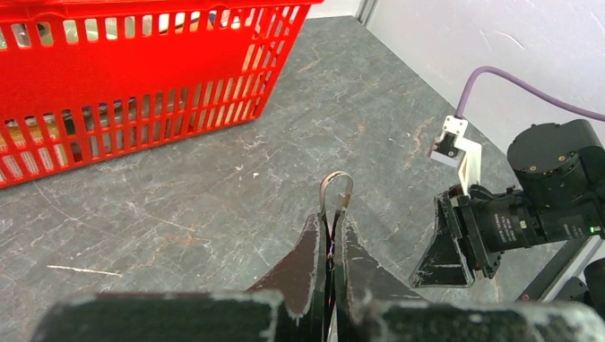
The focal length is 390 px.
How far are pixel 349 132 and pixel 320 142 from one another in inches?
2.68

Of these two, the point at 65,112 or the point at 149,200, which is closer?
the point at 65,112

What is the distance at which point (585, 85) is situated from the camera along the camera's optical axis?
654 mm

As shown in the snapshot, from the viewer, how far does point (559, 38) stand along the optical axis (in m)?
0.666

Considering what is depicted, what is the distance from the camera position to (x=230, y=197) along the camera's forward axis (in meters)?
0.519

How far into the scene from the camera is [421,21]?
88.0 centimetres

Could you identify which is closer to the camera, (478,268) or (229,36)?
(478,268)

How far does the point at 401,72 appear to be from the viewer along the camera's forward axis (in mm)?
854

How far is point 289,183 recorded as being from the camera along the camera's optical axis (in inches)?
22.05

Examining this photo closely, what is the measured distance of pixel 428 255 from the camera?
1.370 ft

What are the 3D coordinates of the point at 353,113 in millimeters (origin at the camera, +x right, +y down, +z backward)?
(95, -106, -708)

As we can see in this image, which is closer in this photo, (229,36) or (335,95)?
(229,36)

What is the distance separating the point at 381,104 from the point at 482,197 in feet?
1.299

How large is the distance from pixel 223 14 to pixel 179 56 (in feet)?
0.214

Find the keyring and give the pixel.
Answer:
(338, 186)

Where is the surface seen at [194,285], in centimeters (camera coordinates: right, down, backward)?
(-11.6, 12.5, -43.1)

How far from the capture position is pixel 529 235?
35.4cm

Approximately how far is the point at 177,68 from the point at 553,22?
0.658m
